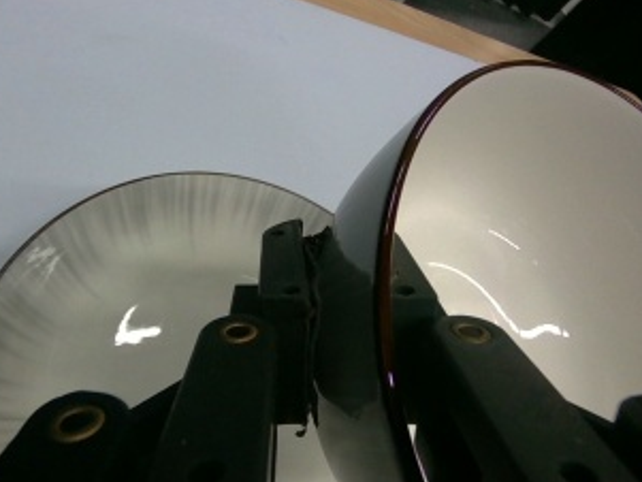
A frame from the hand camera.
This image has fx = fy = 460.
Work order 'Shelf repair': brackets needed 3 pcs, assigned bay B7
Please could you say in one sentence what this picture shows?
A dark gripper is holding a tilted, brown-rimmed bowl beside a pale plate on a white surface.

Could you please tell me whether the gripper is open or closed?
Closed on a bowl's rim

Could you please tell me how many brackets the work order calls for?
3 pcs

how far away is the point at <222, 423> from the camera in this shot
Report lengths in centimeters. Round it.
5 cm

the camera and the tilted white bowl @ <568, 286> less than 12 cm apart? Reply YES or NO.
NO

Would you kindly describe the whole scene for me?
A dark gripper with brass-coloured rings at its joints is holding a shiny bowl by its brown-edged rim, with the pale inside facing the camera. To the left and below is a glossy pale plate with a thin dark rim, resting on a white surface. A strip of light wood and a dark area can be seen at the top right.

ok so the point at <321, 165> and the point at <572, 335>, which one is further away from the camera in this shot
the point at <321, 165>

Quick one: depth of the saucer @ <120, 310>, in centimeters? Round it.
18 cm

